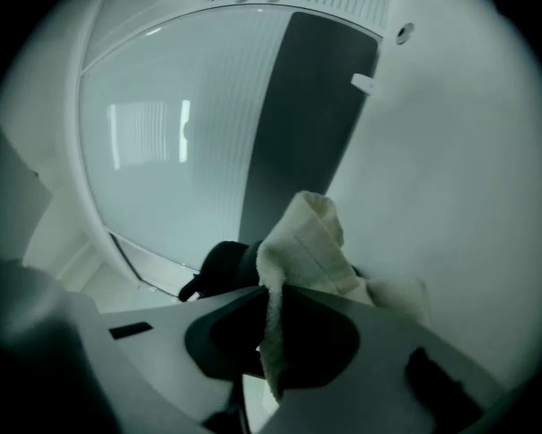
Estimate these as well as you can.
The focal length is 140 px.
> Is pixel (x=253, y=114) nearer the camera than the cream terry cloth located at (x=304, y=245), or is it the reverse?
The cream terry cloth located at (x=304, y=245) is in front.
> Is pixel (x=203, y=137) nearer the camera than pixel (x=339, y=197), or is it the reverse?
Pixel (x=339, y=197) is in front.
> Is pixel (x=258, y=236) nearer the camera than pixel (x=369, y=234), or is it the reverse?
Pixel (x=369, y=234) is in front.
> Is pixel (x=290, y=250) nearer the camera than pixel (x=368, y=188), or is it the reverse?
Pixel (x=290, y=250) is in front.
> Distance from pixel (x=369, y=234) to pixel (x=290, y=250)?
~14.7 cm
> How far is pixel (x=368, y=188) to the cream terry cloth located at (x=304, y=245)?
I get 18.8 cm.
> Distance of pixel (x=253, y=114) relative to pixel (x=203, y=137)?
17.8 cm or so.
